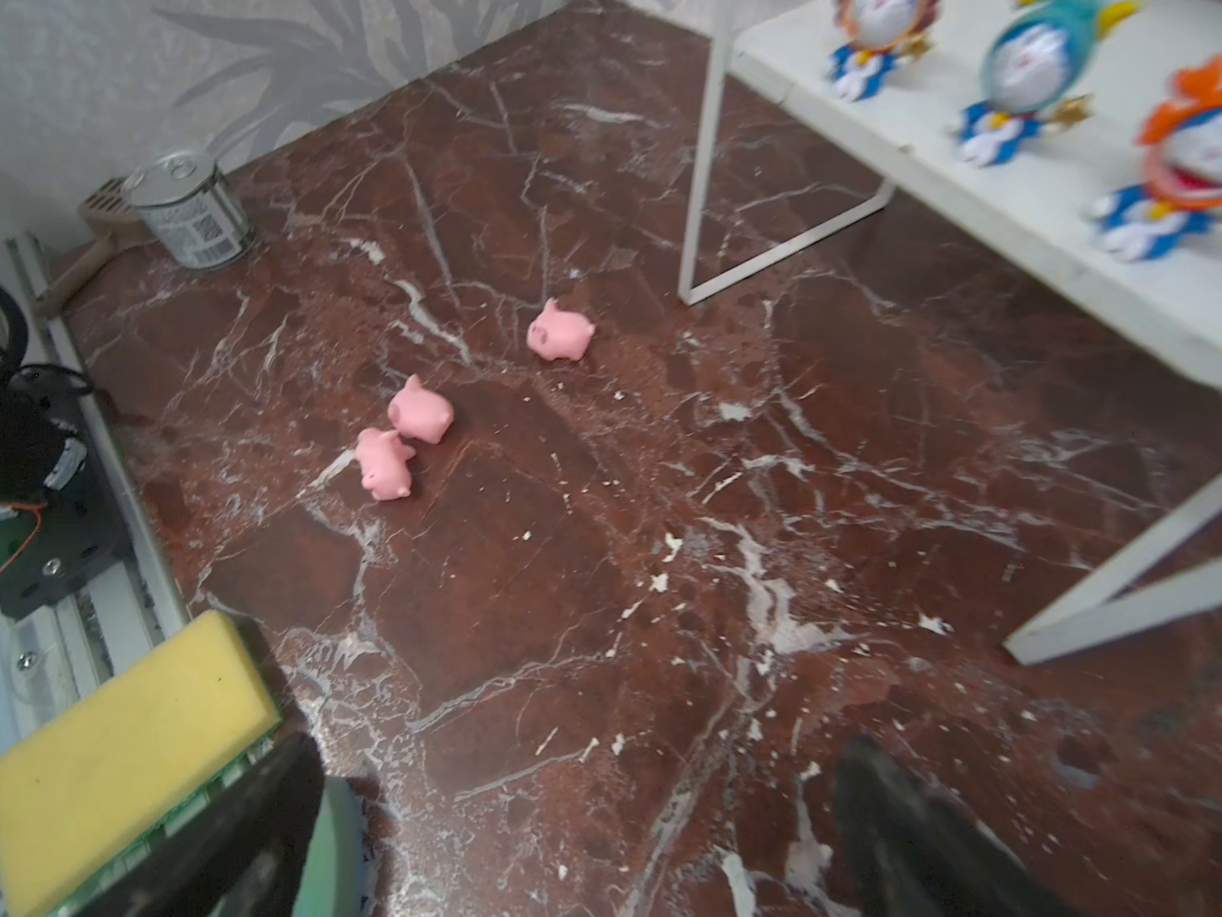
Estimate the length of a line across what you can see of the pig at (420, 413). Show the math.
Actual span ≈ 4.0 cm
Opposite edges: (396, 394), (444, 432)
Span in pixels = sqrt((444 - 396)^2 + (432 - 394)^2) = 61 px
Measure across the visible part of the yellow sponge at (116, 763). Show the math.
Actual span ≈ 7.1 cm
Opposite edges: (76, 705), (157, 821)
Span in pixels = sqrt((157 - 76)^2 + (821 - 705)^2) = 141 px
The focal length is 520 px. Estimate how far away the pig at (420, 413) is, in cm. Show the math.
Distance from the camera = focal length * actual span / span in pixels = 520 * 4.0 / 61 = 34.1 cm
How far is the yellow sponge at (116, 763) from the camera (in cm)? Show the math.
Distance from the camera = focal length * actual span / span in pixels = 520 * 7.1 / 141 = 26.2 cm
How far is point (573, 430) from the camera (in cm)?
35.2
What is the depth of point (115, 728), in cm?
25.4
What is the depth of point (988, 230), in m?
0.188
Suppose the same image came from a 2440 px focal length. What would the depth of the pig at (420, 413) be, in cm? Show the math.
Distance from the camera = focal length * actual span / span in pixels = 2440 * 4.0 / 61 = 160.0 cm
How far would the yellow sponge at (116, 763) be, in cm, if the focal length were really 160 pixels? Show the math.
Distance from the camera = focal length * actual span / span in pixels = 160 * 7.1 / 141 = 8.1 cm
